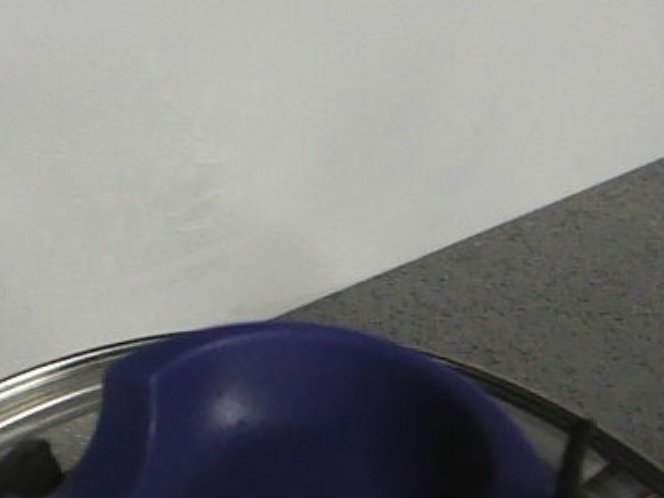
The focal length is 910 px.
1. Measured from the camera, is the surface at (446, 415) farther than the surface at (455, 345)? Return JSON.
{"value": false}
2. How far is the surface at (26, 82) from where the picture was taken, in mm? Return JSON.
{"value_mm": 343}
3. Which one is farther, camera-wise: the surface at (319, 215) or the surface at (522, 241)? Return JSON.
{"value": "surface at (522, 241)"}
